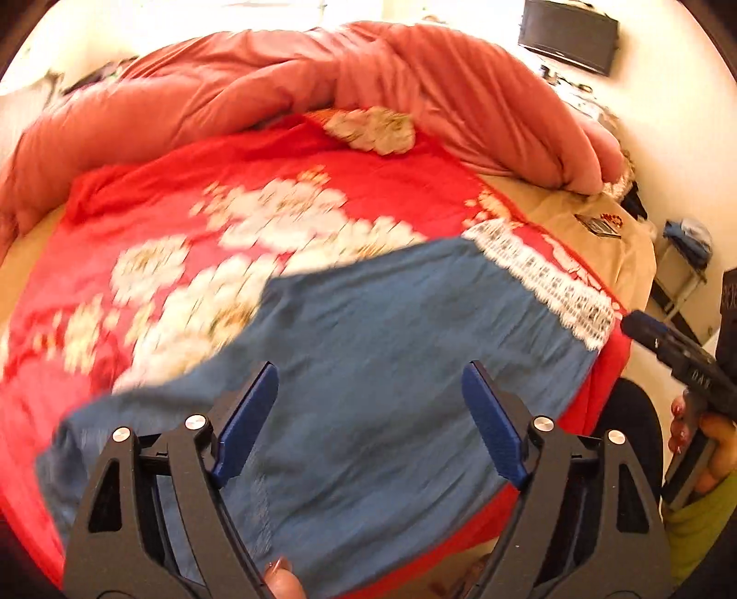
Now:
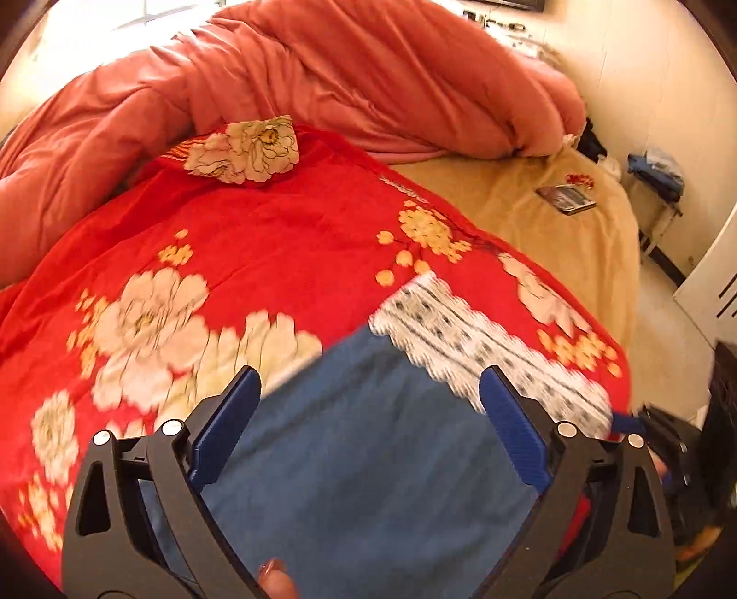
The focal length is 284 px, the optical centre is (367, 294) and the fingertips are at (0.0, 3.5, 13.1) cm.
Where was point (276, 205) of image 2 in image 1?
[394, 170]
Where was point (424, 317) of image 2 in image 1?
[495, 239]
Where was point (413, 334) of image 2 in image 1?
[487, 245]
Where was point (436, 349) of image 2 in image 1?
[501, 255]
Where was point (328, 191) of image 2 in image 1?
[432, 171]
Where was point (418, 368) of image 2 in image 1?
[489, 260]
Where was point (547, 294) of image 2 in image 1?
[572, 261]
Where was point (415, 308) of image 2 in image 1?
[490, 233]
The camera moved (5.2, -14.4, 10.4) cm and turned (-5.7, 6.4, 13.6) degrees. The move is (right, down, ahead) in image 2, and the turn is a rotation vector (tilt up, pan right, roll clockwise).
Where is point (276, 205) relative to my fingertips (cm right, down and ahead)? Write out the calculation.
Same point in image 1: (394, 170)
Lens distortion: too large to triangulate
Depth by eye ~ 31.1 cm
Right of the camera ~ -10.7 cm
Down from the camera ~ -10.5 cm
Offset = (right, down, depth) - fingertips = (-10.7, -10.5, 31.1) - (0.0, 3.5, 13.1) = (-10.7, -14.0, 18.0) cm
Between the fingers? no
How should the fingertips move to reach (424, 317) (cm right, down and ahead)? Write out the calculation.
Same point in image 1: (495, 239)
Lens distortion: too large to triangulate
Depth by eye ~ 20.8 cm
Right of the camera = (x - centre x) * depth / focal length = (424 - 367) * 20.8 / 284 = 4.2 cm
Down from the camera = (y - centre y) * depth / focal length = (317 - 294) * 20.8 / 284 = 1.7 cm
Offset = (right, down, depth) - fingertips = (4.2, 1.7, 20.8) - (0.0, 3.5, 13.1) = (4.2, -1.8, 7.7) cm
Between the fingers? no
